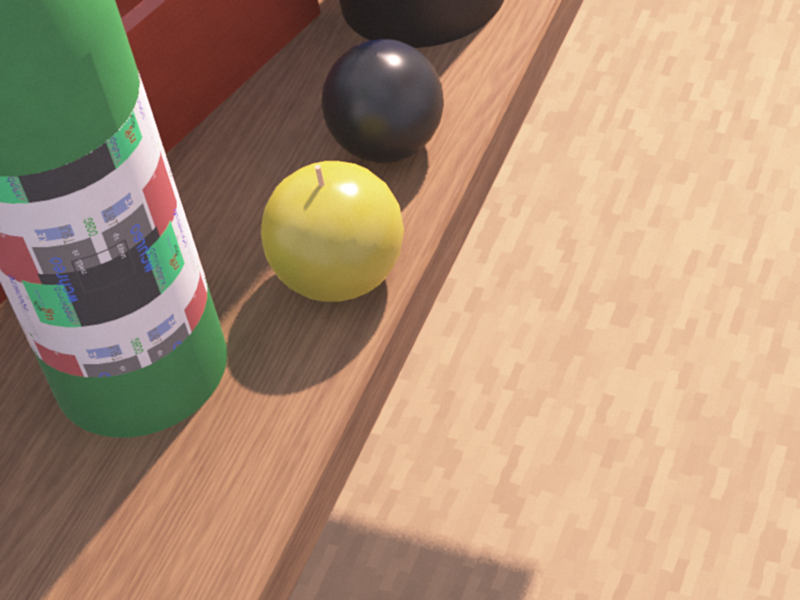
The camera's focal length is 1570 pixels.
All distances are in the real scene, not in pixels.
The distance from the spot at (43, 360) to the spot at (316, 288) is 115 mm.
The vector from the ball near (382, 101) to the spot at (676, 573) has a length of 769 mm.
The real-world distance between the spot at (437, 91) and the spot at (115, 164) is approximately 205 mm.
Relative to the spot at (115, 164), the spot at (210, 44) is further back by 208 mm.
